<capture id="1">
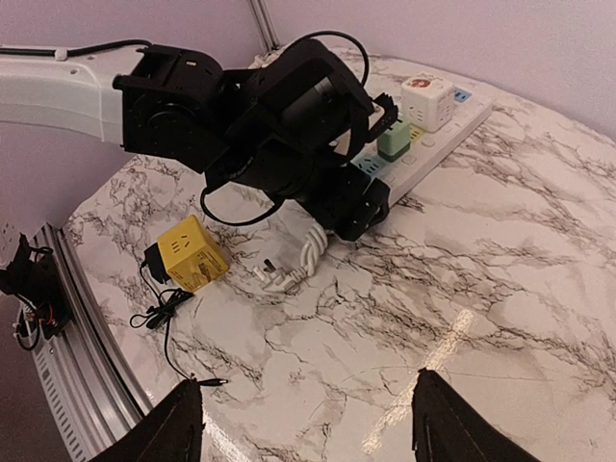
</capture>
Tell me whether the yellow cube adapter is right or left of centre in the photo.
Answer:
left
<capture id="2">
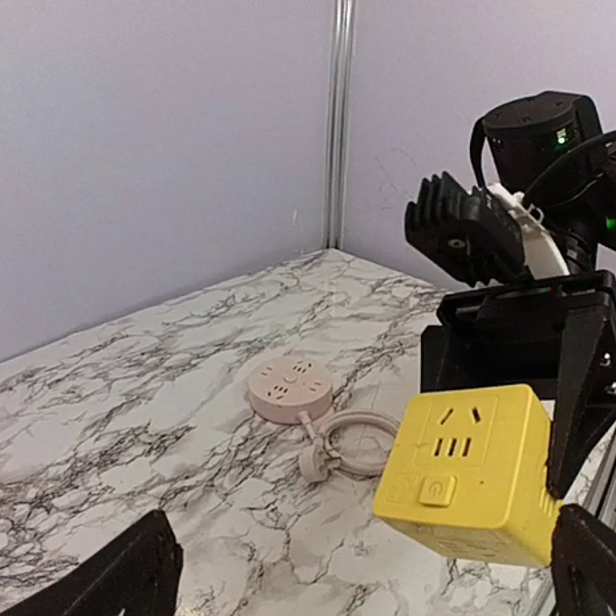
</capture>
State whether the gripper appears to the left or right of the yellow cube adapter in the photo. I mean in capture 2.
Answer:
left
